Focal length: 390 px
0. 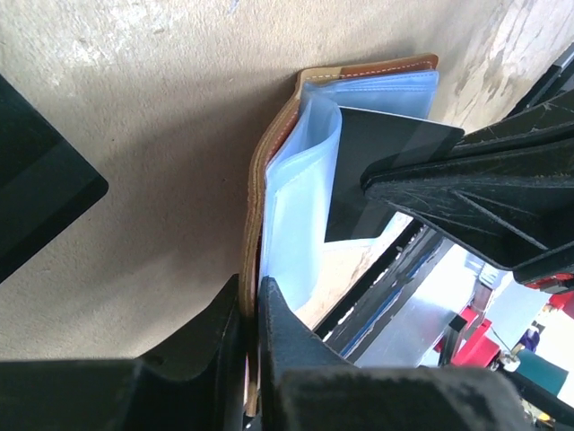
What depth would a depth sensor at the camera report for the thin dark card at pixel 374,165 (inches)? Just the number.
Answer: 6.7
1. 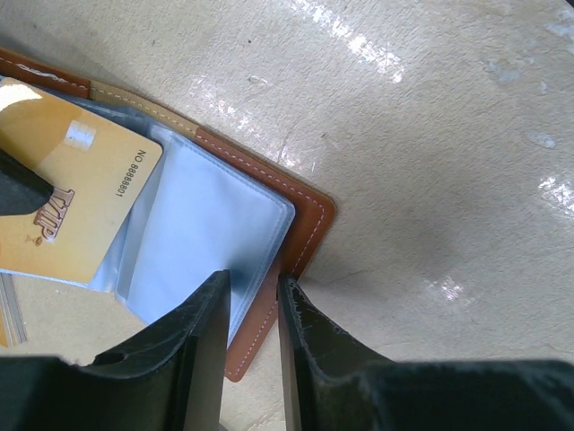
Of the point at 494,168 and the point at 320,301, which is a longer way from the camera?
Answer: point at 320,301
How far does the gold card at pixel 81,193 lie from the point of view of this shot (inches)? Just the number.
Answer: 5.7
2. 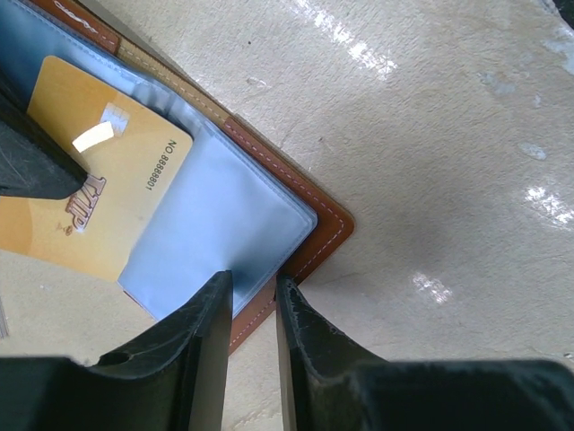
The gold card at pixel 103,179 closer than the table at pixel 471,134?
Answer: no
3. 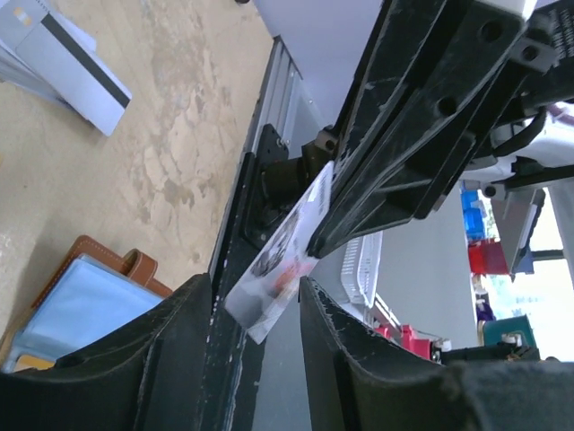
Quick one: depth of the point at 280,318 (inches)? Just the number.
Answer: 21.6
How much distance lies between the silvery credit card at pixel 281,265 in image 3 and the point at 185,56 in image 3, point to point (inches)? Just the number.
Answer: 15.0
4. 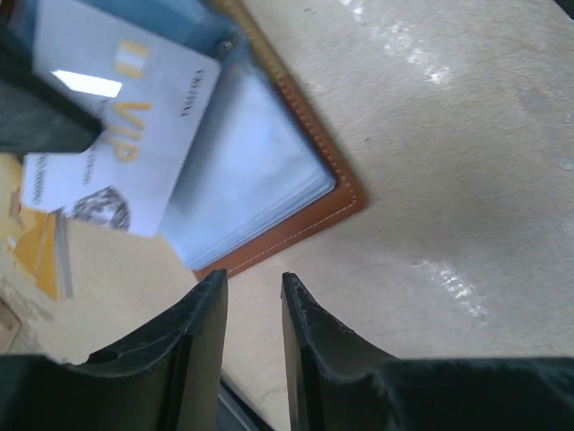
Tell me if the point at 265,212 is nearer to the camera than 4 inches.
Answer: no
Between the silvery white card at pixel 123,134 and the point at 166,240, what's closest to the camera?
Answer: silvery white card at pixel 123,134
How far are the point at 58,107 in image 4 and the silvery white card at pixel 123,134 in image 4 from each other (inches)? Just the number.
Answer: 0.9
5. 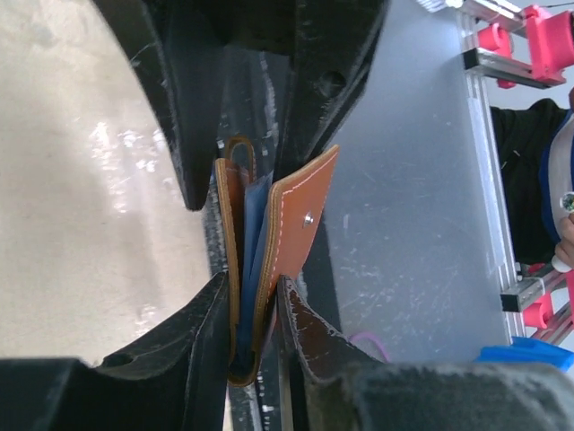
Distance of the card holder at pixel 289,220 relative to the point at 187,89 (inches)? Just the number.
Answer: 2.5
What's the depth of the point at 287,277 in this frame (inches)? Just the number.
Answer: 5.2
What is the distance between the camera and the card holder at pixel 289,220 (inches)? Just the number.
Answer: 5.1
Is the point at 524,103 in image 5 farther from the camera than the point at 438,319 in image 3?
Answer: no
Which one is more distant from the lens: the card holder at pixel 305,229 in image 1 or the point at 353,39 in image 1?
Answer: card holder at pixel 305,229 in image 1
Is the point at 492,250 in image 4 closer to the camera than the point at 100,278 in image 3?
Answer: yes
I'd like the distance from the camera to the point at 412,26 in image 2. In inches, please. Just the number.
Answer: 4.1
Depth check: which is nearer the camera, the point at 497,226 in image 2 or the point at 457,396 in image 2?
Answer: point at 457,396 in image 2
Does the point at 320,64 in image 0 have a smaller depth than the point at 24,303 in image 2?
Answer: yes
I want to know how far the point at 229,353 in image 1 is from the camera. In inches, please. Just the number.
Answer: 7.0
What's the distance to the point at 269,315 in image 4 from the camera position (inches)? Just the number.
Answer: 7.8
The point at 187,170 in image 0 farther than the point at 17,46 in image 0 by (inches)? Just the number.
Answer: 2.0
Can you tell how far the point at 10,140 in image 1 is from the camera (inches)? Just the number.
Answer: 5.1
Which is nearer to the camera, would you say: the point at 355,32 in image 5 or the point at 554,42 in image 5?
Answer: point at 355,32 in image 5
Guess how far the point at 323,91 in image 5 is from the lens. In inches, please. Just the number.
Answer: 4.8
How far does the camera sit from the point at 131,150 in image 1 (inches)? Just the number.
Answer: 5.5
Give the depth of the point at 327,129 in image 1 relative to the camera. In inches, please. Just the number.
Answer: 4.9
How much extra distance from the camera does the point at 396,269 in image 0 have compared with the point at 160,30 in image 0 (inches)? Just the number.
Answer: 10.0
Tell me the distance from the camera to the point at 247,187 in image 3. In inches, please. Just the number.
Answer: 20.4
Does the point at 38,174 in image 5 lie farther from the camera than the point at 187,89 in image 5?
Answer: yes
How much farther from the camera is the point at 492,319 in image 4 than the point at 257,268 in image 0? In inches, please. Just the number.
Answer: 1.1
